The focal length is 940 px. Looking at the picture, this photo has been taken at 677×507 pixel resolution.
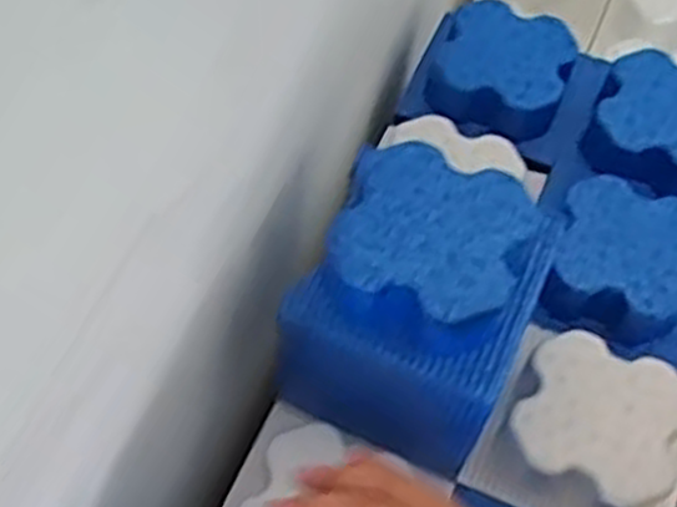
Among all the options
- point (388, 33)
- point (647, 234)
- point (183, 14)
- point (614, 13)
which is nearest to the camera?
point (647, 234)

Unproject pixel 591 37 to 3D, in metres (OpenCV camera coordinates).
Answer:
(0.299, -0.256, 1.164)

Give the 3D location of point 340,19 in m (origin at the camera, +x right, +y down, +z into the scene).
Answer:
(0.002, -0.354, 1.436)

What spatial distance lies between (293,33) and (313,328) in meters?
0.89

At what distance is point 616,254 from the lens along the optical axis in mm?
780

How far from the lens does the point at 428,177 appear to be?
61.1 cm

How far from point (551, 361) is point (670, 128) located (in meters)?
0.26

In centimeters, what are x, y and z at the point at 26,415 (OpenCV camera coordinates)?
(-34.2, 17.8, 99.7)

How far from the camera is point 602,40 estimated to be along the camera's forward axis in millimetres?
1159

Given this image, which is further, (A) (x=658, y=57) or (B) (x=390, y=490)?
(A) (x=658, y=57)

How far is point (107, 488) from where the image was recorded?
3.307 feet

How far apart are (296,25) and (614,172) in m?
0.69

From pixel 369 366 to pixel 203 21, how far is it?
87.1 centimetres

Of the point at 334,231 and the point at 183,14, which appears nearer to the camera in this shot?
the point at 334,231

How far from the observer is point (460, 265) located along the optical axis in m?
0.58

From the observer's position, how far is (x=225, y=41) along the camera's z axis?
1.39m

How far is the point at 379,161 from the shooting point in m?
0.63

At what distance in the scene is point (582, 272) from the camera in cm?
77.0

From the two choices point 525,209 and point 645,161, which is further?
point 645,161

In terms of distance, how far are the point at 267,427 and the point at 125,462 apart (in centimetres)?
37.1

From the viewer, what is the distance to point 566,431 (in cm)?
69.6

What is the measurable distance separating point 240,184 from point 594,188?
74.8cm

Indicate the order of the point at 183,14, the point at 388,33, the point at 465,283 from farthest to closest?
the point at 388,33 > the point at 183,14 > the point at 465,283
